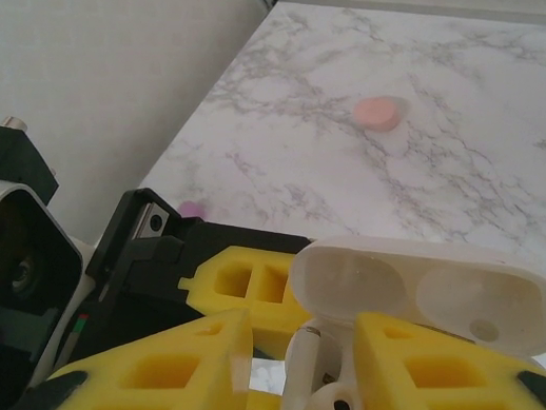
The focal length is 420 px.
Q: Tell me the gap between the fingertips and the lid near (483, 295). Roughly is fine. Spell it out.
A: Four centimetres.
